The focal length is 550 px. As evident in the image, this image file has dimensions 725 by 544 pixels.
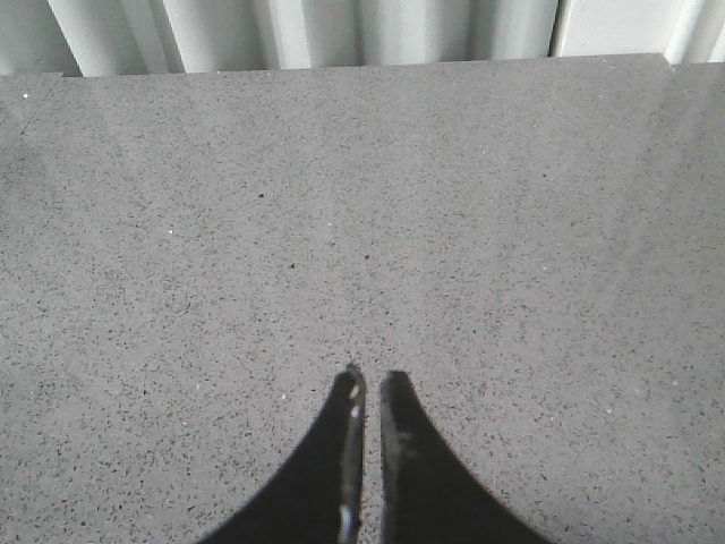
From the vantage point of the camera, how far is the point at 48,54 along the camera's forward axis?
0.655m

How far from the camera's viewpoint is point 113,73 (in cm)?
66.6

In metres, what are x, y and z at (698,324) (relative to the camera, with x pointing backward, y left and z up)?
(-0.385, -0.228, -0.045)

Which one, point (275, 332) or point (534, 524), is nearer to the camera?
point (534, 524)

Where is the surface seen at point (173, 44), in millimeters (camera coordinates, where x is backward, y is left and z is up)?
(-635, 219, 244)

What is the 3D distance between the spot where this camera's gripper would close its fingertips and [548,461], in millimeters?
254

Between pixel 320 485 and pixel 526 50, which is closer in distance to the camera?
pixel 320 485

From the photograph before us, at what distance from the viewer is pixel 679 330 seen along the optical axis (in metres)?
0.383

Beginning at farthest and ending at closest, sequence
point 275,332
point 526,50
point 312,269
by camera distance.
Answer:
point 526,50 → point 312,269 → point 275,332

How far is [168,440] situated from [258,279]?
13.5cm

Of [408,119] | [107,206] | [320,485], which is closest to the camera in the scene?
[320,485]

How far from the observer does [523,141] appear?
1.735 feet

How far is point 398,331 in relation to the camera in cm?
39.6

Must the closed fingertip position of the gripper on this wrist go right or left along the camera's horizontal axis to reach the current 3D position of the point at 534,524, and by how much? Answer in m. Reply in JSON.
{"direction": "right", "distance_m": 0.092}

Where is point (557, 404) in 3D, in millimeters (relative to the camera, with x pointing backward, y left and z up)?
(-353, -121, -91)

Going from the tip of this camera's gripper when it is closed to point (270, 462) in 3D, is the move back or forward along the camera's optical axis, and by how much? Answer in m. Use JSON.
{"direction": "forward", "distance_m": 0.221}

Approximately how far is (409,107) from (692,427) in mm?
384

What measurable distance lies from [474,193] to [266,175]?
19.1cm

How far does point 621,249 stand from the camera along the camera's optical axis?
43.3 centimetres

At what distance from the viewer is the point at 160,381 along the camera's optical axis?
1.246ft

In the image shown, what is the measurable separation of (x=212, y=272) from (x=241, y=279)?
1.02 inches

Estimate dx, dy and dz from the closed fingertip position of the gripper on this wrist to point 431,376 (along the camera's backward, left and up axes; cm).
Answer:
(-25.3, -4.2, -4.6)

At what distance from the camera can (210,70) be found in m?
0.653

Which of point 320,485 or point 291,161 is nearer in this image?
point 320,485

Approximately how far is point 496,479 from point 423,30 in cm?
47.1

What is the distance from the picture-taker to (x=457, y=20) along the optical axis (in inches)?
24.05

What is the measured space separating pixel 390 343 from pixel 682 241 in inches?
9.62
